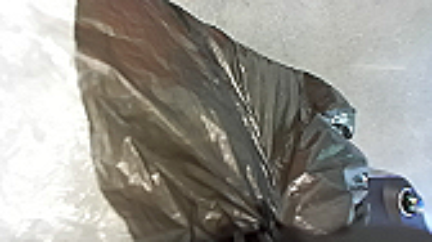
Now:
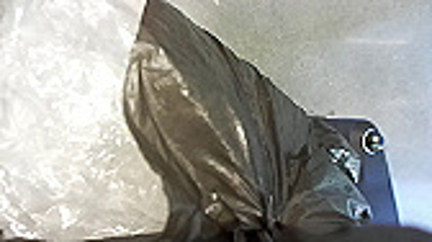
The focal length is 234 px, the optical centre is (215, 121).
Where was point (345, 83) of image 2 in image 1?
[361, 123]
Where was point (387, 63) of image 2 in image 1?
[401, 100]
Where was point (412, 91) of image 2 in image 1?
[430, 128]
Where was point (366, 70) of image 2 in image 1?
[381, 108]
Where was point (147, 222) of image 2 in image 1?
out of view
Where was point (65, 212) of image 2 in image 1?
out of view
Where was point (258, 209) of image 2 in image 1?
moved
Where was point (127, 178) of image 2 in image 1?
out of view
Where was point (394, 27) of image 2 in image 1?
[405, 63]
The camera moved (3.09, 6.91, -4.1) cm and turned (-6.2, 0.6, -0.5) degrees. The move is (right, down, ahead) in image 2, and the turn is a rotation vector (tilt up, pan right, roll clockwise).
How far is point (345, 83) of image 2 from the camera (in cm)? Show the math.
Same point in image 1: (361, 123)
Lens distortion: small
Corrected for the turn = (361, 123) rotated by (6.2, -0.6, 0.5) degrees = (358, 99)
Disparity in y = 99 - 83 = 16 px
Pixels from centre = 99 - 121 = -22 px
Depth = (focal length * move down - pixels from centre * move ahead) / disparity = (234 * 6.91 - (-22) * (-4.1)) / 16 = (1616.94 - 90.2) / 16 = 1526.74 / 16 = 95.4 cm
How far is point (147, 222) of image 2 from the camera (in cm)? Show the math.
Same point in image 1: out of view, so can't triangulate
Depth ~ 14.8 cm
